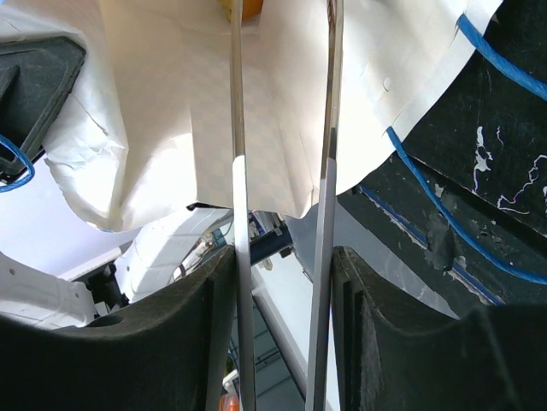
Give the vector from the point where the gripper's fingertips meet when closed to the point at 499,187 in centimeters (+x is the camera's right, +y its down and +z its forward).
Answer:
(11.4, -2.8, 3.6)

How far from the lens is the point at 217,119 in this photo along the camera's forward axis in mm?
275

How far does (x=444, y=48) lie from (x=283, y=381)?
239.3cm

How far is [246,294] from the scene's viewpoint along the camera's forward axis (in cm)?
12.8

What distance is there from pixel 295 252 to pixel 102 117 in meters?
0.797

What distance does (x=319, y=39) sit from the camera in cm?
26.3

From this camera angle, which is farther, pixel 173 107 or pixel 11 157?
pixel 173 107

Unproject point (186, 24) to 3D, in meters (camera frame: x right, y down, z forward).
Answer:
(-0.069, -0.146, 0.306)

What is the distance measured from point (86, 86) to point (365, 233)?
303 mm

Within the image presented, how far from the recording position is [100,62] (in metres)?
0.216

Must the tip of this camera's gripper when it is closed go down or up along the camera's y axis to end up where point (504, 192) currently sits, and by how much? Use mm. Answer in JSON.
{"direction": "up", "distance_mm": 26}

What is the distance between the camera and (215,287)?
0.363 feet

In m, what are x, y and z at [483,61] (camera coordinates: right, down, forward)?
(0.095, -0.066, 0.160)

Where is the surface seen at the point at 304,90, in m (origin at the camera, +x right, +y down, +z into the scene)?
(0.024, -0.088, 0.283)

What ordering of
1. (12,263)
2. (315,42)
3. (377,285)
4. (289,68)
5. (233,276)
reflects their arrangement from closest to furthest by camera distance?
(377,285) < (233,276) < (315,42) < (289,68) < (12,263)

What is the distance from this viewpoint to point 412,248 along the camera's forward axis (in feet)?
1.032

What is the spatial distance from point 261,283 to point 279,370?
0.746m

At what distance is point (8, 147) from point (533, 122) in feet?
0.878

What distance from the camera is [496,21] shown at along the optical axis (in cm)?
14.6

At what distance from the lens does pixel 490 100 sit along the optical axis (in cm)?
16.6

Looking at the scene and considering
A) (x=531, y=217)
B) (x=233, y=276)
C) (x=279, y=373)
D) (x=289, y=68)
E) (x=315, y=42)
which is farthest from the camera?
(x=279, y=373)

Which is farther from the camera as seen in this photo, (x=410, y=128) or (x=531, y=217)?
(x=410, y=128)

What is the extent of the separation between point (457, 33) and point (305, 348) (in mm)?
2463

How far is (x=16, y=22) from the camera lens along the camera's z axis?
195 millimetres

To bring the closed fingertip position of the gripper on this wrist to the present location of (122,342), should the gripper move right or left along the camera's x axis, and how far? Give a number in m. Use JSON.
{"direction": "left", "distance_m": 0.026}

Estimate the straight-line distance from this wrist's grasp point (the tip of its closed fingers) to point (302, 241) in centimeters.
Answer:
67.4

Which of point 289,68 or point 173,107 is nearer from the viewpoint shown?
point 173,107
